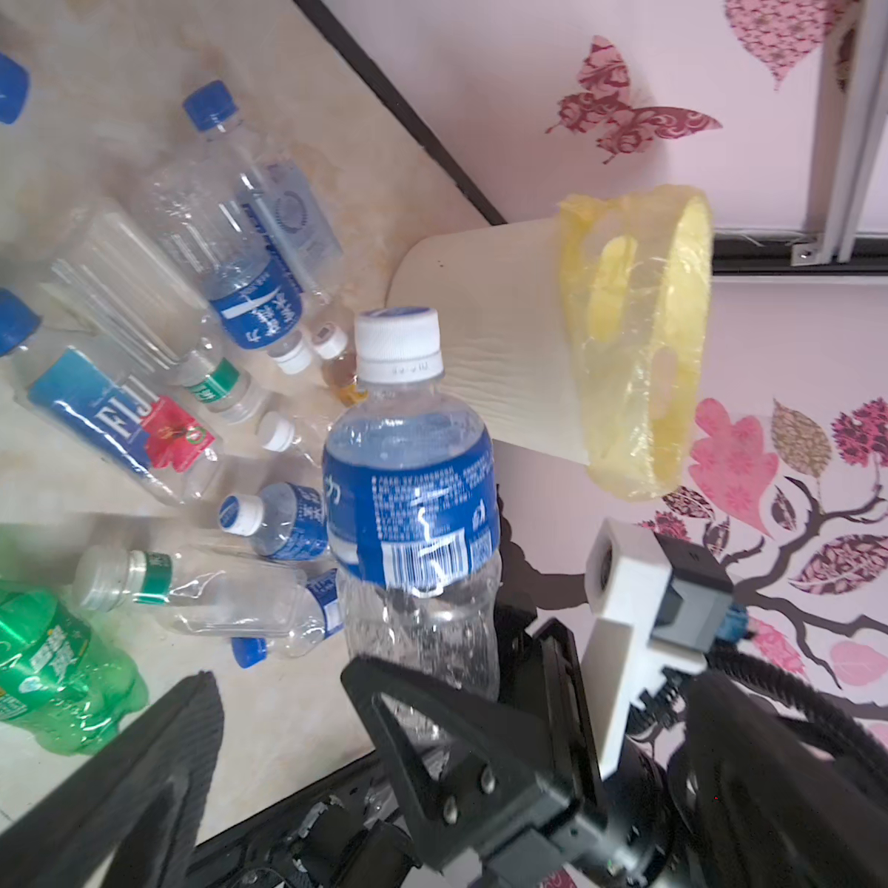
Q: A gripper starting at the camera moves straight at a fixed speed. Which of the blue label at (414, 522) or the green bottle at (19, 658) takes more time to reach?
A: the green bottle
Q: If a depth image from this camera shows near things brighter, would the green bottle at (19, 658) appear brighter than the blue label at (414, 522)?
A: no
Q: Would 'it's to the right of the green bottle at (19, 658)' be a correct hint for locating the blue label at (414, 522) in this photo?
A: yes
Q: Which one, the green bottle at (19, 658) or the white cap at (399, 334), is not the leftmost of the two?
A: the white cap
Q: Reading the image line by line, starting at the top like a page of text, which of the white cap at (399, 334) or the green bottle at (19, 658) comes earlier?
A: the white cap
